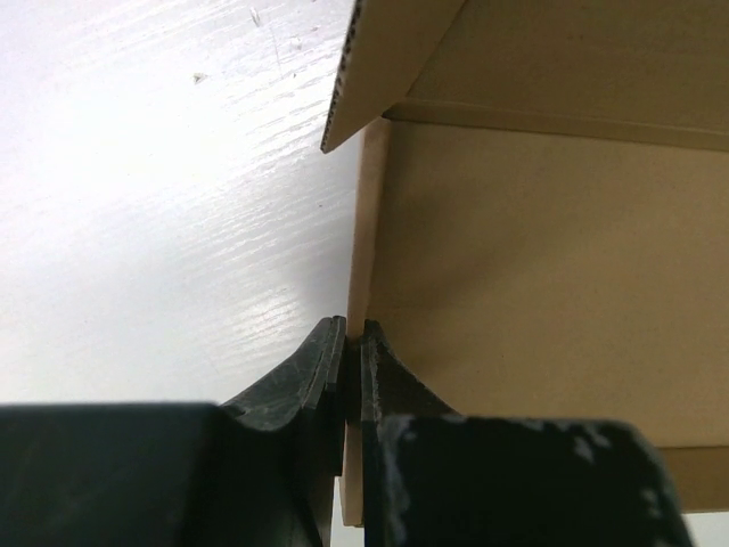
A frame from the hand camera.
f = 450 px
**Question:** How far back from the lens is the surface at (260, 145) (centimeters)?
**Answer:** 16.3 cm

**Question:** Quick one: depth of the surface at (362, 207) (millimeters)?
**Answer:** 157 mm

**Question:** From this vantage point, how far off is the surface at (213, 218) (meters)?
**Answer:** 0.171 m

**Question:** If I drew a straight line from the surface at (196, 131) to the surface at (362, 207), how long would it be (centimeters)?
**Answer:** 6.7 cm

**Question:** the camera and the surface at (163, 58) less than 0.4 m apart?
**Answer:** yes

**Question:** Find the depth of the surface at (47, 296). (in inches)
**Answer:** 7.1 in

